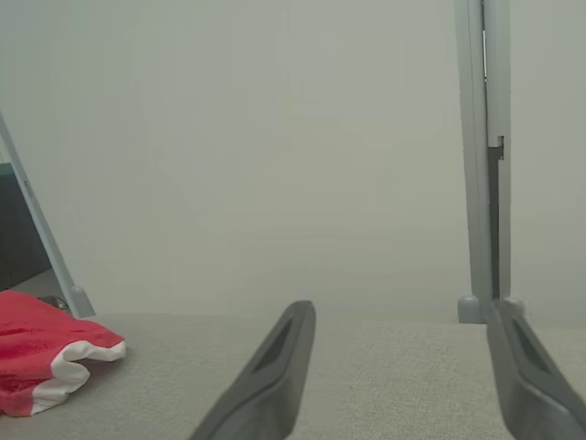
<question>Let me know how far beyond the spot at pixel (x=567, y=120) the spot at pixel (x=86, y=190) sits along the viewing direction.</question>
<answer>I'd say 49.6 centimeters.</answer>
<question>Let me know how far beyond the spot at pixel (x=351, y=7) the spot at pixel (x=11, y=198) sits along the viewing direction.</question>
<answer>I'd say 131.6 centimeters.</answer>
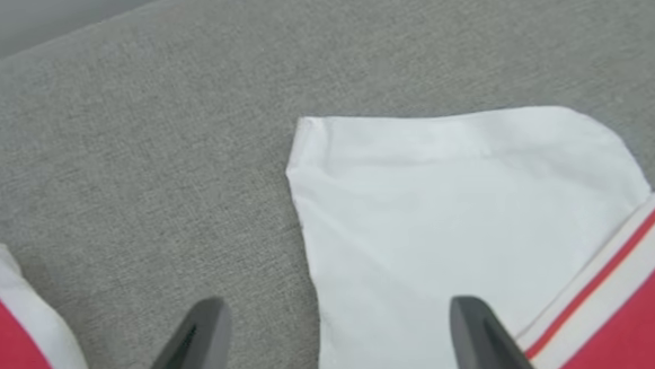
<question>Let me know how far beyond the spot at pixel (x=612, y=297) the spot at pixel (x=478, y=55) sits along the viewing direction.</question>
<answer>I'd say 6.1 centimeters.</answer>
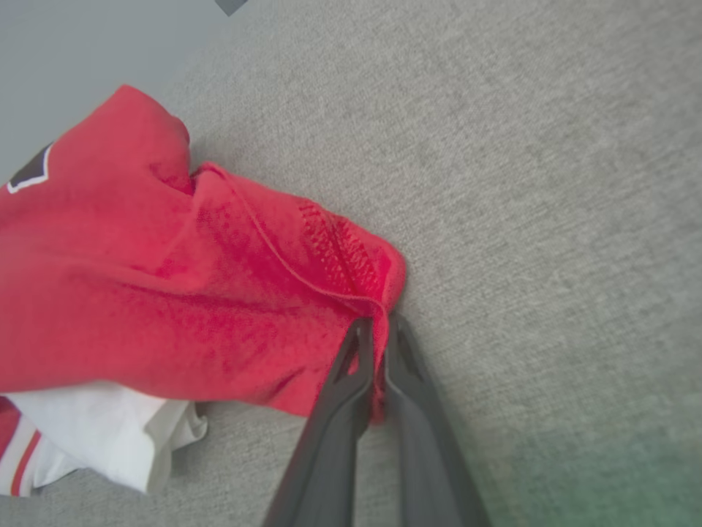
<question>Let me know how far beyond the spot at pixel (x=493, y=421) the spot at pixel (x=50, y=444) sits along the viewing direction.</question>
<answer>I'd say 8.1 centimeters.</answer>
